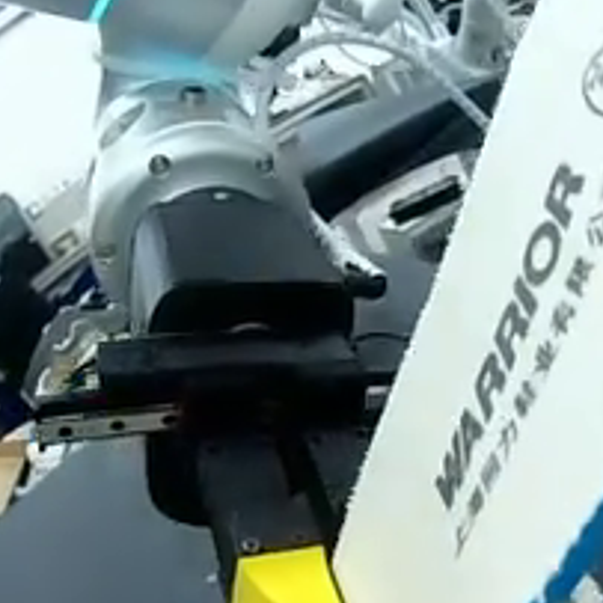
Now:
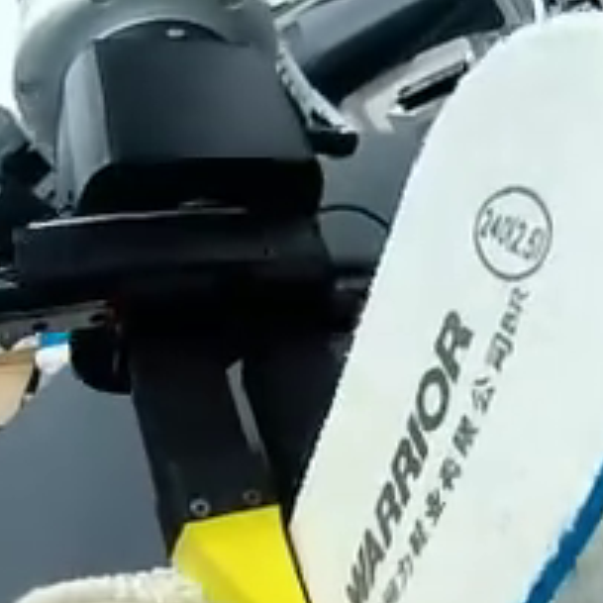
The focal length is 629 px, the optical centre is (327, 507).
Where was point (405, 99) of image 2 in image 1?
[397, 213]
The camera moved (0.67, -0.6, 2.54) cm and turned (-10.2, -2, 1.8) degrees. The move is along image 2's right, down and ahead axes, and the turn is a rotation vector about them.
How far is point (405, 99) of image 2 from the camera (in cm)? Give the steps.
In image 1: (397, 213)
Lens distortion: too large to triangulate
Estimated depth ≈ 181.5 cm
